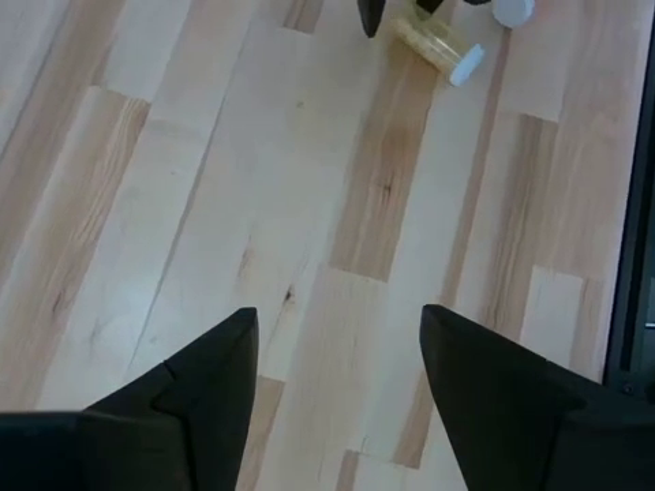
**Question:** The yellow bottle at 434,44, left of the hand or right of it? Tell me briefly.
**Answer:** That's right.

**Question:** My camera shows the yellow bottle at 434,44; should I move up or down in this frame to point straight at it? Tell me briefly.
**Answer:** I'd say up.

